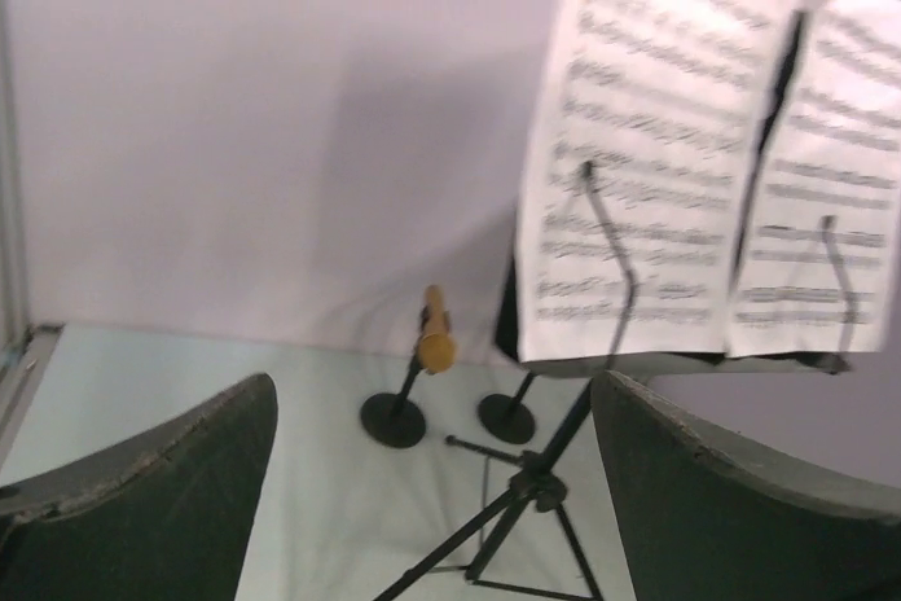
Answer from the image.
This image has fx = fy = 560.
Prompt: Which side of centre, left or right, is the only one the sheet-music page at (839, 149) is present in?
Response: Right.

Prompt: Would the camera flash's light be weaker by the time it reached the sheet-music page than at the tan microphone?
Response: No.

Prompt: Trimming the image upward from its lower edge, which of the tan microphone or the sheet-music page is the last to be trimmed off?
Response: The sheet-music page.

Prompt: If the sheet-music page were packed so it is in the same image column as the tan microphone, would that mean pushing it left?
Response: Yes.

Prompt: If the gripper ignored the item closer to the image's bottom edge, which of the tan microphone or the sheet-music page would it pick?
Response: The sheet-music page.

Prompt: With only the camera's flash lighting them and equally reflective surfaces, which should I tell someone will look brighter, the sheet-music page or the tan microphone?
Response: The sheet-music page.

